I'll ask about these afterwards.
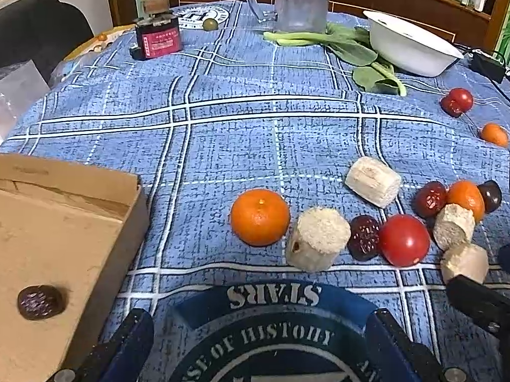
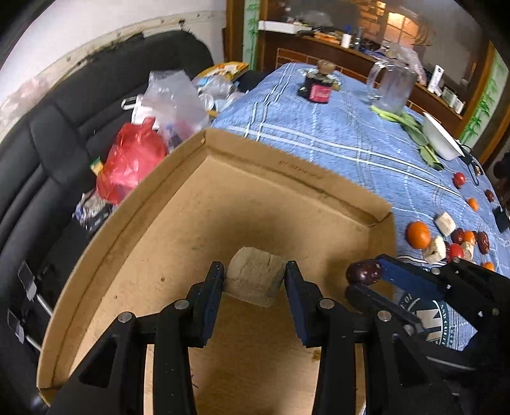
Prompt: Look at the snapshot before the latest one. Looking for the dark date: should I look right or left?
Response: left

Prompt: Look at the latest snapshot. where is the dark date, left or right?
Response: right

